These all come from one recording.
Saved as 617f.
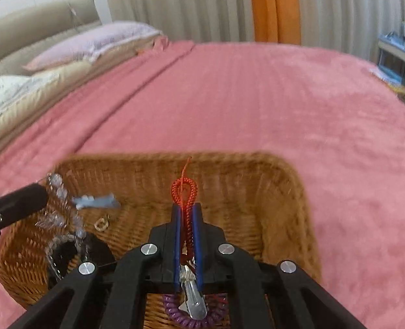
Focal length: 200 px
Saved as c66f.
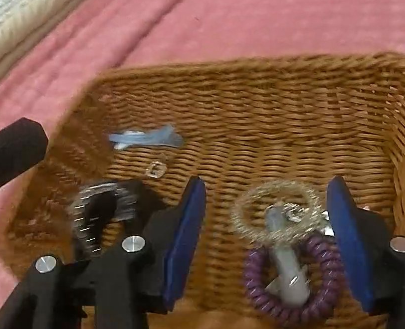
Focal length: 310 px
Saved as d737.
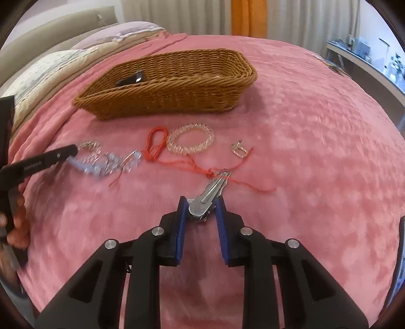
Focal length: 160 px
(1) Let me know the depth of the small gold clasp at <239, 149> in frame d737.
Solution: About 0.159 meters.
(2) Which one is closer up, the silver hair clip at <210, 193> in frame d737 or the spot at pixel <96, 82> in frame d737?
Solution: The nearer one is the silver hair clip at <210, 193> in frame d737.
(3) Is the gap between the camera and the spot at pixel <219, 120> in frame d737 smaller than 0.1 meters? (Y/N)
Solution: N
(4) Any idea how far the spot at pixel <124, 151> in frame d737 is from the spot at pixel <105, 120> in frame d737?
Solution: Roughly 0.106 meters in a straight line.
